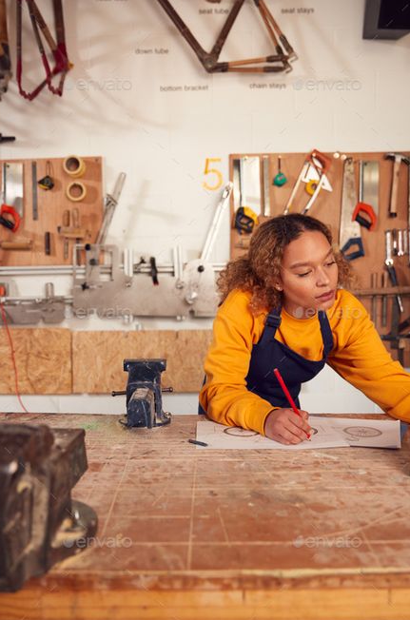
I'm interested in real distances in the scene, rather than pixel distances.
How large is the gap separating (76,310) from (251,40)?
2136 mm

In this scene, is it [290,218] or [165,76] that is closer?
[290,218]

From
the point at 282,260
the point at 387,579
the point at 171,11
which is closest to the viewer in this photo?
the point at 387,579

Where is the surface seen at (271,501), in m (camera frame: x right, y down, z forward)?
(0.14, 0.40, 1.00)

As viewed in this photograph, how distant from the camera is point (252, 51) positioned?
3227mm

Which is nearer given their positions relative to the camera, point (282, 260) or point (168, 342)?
point (282, 260)

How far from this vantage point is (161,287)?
128 inches

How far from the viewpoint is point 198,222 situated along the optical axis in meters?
3.30

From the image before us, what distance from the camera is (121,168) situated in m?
3.30

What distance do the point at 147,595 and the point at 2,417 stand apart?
1.08m

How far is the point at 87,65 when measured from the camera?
10.7ft

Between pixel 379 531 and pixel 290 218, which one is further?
pixel 290 218

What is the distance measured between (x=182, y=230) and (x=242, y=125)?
81 cm

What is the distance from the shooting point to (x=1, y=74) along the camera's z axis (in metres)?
3.19

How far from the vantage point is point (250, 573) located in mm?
769

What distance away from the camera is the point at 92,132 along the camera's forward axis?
3293mm

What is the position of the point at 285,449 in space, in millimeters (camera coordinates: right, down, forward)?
(221, 381, 1329)

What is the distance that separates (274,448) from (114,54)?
2943 millimetres

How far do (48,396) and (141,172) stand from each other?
1.64 metres

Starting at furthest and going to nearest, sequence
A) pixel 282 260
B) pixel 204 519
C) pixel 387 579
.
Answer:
pixel 282 260 > pixel 204 519 > pixel 387 579

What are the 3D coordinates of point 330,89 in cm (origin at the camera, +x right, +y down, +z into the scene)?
(84, -147, 324)

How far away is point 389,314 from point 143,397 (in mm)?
2300

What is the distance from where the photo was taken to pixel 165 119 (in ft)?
10.7
